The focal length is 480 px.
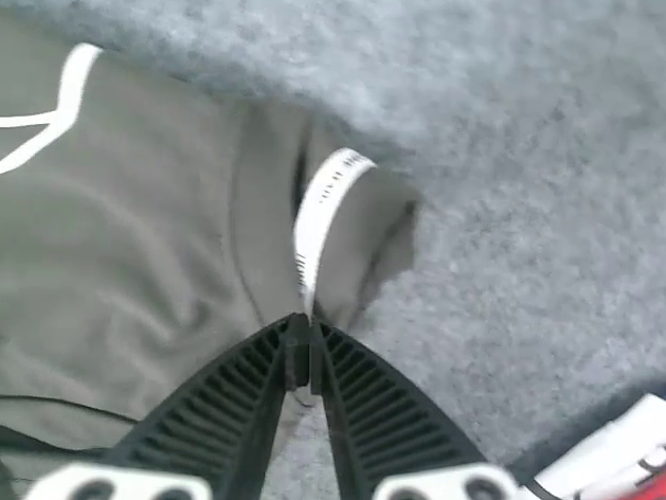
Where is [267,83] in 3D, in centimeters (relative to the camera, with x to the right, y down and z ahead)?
(-2.2, -5.5, 15.9)

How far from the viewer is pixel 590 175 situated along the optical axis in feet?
0.566

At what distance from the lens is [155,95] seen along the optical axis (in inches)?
6.10

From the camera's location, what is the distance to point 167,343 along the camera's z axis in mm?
175

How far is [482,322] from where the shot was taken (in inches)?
7.53

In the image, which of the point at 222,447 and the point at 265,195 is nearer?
the point at 222,447

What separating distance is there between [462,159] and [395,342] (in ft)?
0.249

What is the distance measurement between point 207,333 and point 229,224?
0.041 m

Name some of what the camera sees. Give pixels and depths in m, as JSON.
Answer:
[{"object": "white label", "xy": [316, 225], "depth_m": 0.163}]

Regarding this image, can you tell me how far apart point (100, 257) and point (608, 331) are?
0.196 metres

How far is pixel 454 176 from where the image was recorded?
17.1 cm

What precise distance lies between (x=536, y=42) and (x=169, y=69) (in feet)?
0.392

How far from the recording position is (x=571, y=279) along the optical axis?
0.186 meters

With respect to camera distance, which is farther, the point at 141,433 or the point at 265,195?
the point at 265,195

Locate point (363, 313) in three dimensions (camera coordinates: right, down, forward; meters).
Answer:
(0.012, 0.025, 0.189)

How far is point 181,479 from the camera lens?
0.236 ft

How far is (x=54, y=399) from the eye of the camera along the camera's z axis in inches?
7.66
